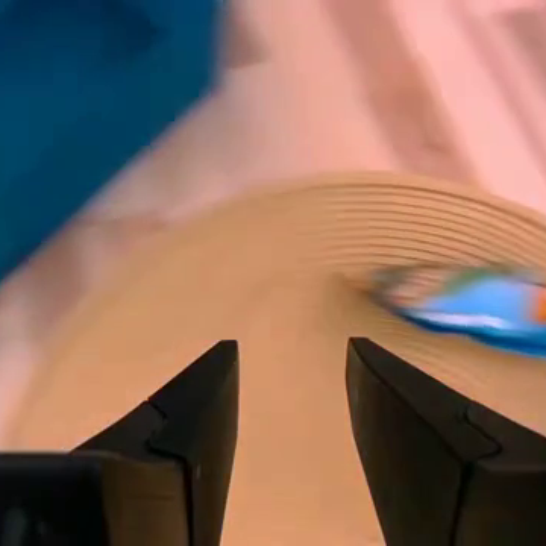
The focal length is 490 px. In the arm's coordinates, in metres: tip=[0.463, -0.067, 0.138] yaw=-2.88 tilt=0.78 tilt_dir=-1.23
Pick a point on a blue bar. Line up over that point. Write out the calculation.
Blue bar: pixel (507, 310)
Where the gripper would land: (299, 436)
Gap right in the image ≈ 0.099 m
Gap up in the image ≈ 0.051 m
Image right, in the arm's axes = (cos(yaw), sin(yaw)) = (cos(-2.88), sin(-2.88)) = (-0.966, -0.259)
Image up, in the arm's axes = (-sin(yaw), cos(yaw)) = (0.259, -0.966)
Move = gap right × image right + gap up × image up = 0.099 × (-0.966, -0.259) + 0.051 × (0.259, -0.966) = (-0.082, -0.075) m
Goal = tip + move = (0.463, -0.067) + (-0.082, -0.075) = (0.381, -0.142) m
Distance to move = √((-0.082)² + (-0.075)²) = 0.111 m
Lined up before moving (within 0.02 m)? 0.111 ≥ 0.02, so no
